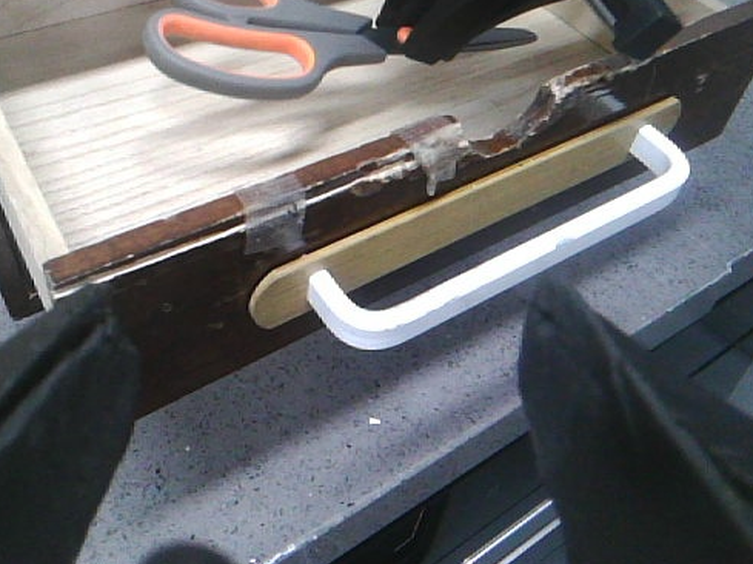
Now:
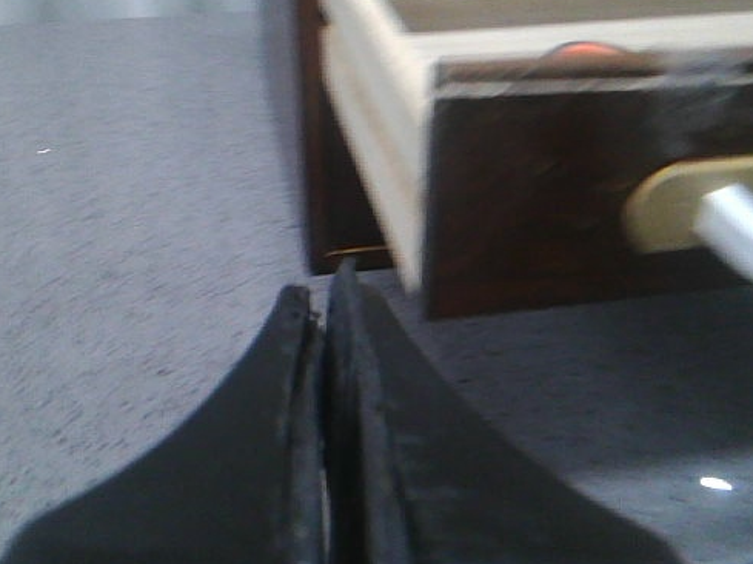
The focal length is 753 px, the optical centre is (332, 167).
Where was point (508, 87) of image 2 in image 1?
[118, 270]
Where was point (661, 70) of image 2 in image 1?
[246, 216]
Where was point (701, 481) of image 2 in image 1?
[363, 423]
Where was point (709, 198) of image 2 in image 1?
[309, 281]
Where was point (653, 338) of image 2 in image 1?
hidden
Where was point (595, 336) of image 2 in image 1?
hidden
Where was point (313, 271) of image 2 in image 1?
[15, 317]
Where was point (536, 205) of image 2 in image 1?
[172, 330]
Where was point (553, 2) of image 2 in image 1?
hidden
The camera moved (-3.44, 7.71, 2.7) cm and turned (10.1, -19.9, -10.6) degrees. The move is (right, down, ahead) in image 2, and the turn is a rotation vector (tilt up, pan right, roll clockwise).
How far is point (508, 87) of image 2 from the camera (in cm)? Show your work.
In image 1: (118, 270)
Lens distortion: small
Corrected for the turn = (118, 270) rotated by (-10.1, 19.9, 10.6) degrees = (354, 386)
Parallax in y = 386 - 87 = 299 px
Pixels from centre = 386 - 167 = 219 px
Depth = (focal length * move down - pixels from centre * move ahead) / parallax = (753 * 7.71 - 219 * 2.7) / 299 = (5805.63 - 591.3) / 299 = 5214.33 / 299 = 17.4 cm
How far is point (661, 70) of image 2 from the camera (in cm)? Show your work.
In image 1: (246, 216)
Lens distortion: small
Corrected for the turn = (246, 216) rotated by (-10.1, 19.9, 10.6) degrees = (491, 363)
Parallax in y = 363 - 70 = 293 px
Pixels from centre = 363 - 167 = 196 px
Depth = (focal length * move down - pixels from centre * move ahead) / parallax = (753 * 7.71 - 196 * 2.7) / 293 = (5805.63 - 529.2) / 293 = 5276.43 / 293 = 18.0 cm
